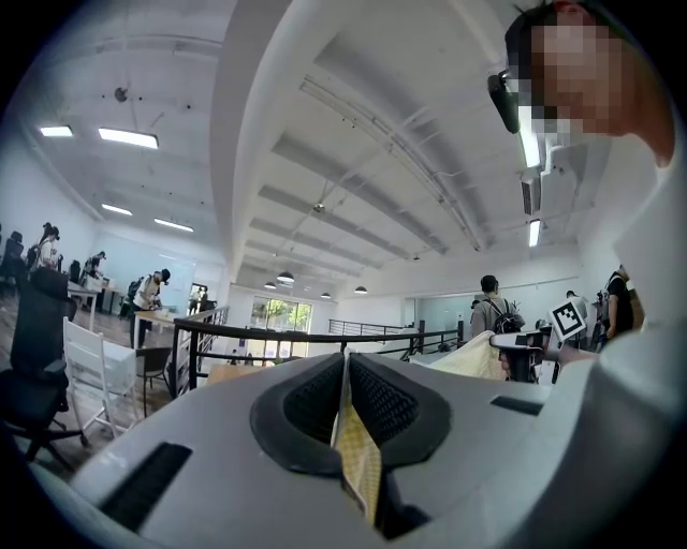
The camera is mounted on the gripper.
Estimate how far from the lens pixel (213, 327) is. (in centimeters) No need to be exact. 103 cm
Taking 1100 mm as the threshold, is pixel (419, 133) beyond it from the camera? yep
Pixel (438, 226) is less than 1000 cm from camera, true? yep
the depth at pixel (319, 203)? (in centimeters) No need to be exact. 257 cm
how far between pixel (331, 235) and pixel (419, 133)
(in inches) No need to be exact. 153 in
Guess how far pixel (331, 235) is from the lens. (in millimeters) 5204 mm
